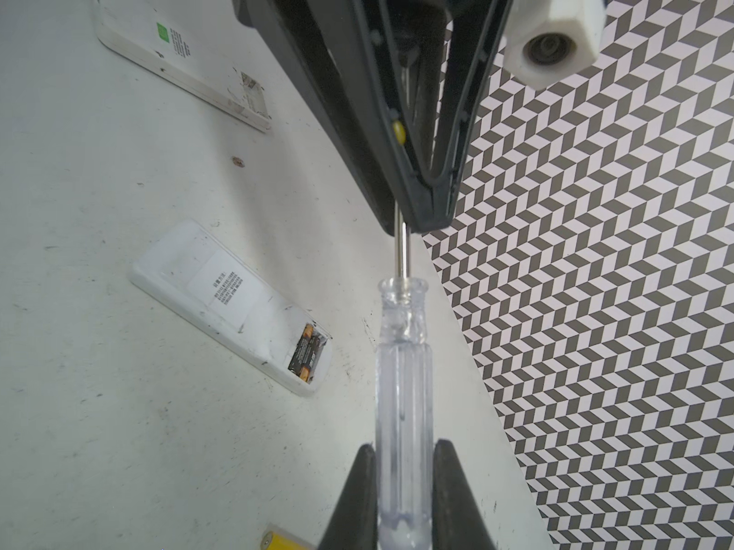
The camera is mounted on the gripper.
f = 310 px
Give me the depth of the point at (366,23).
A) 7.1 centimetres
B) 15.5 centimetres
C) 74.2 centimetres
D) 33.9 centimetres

A) 7.1 centimetres

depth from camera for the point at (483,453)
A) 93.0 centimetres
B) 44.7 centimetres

B) 44.7 centimetres

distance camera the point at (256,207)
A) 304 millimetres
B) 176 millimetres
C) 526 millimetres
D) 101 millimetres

A) 304 millimetres

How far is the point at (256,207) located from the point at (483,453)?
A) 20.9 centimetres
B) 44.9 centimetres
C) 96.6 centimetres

B) 44.9 centimetres

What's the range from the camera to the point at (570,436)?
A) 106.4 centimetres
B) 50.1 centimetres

B) 50.1 centimetres

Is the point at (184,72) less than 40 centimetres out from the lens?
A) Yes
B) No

A) Yes

